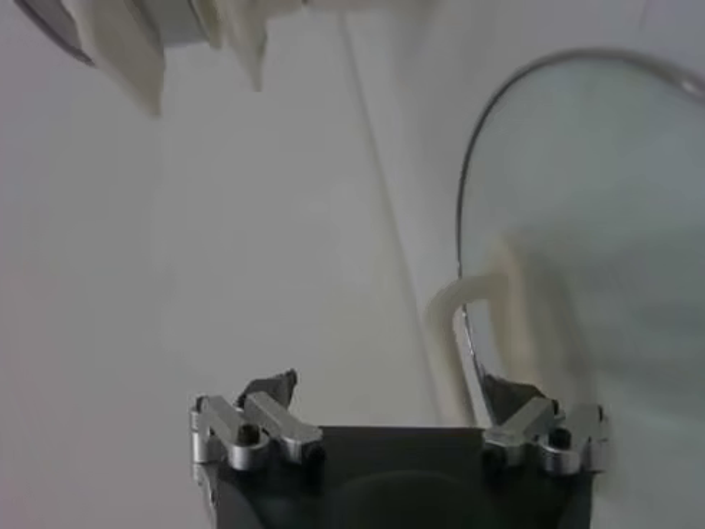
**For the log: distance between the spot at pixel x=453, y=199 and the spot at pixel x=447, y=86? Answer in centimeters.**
8.2

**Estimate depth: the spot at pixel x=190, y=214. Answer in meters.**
0.571

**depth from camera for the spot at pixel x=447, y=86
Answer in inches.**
12.5

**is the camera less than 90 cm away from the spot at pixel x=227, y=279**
Yes.

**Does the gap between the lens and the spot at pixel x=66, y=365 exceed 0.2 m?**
Yes.

